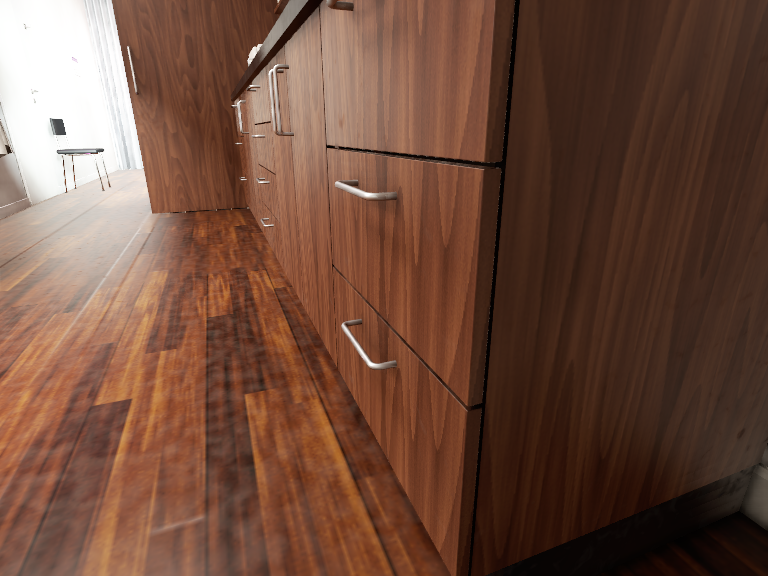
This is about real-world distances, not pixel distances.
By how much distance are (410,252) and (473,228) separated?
0.483ft

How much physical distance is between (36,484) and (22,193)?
13.583 ft

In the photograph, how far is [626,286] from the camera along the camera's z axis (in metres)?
0.47

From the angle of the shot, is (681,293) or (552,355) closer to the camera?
(552,355)

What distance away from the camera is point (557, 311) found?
0.44 m

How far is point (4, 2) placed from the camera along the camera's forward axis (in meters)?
3.97

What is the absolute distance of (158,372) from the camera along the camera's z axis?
1202 mm

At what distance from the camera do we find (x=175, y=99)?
3301 mm

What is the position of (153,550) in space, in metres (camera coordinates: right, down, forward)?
(-0.368, 0.419, 0.690)

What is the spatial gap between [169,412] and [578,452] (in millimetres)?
905

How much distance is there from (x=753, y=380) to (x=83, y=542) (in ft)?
3.50

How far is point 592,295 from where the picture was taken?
0.45 metres

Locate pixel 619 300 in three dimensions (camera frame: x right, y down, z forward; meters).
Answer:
(0.257, 0.014, 0.471)

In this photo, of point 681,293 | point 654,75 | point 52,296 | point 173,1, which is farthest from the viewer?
point 173,1

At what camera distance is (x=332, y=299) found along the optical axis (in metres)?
0.97

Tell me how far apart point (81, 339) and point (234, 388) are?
2.154 ft

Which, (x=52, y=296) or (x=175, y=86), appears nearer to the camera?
(x=52, y=296)

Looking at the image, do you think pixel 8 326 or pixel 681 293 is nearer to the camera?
pixel 681 293

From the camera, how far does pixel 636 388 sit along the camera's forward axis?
533mm

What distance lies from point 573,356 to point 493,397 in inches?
4.10

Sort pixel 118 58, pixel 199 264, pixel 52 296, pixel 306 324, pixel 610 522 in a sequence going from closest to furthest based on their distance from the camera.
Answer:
pixel 610 522 → pixel 306 324 → pixel 52 296 → pixel 199 264 → pixel 118 58

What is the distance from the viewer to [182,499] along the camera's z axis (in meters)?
0.79

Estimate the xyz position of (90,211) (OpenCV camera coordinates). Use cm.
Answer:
(-249.8, -65.1, 368.3)
